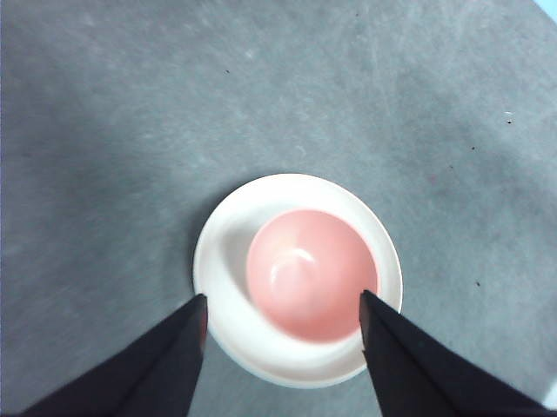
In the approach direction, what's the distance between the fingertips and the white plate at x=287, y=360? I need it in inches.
7.0 inches
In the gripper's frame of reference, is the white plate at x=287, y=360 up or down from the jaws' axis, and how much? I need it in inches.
down: 7.0 inches
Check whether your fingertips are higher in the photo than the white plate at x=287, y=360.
yes
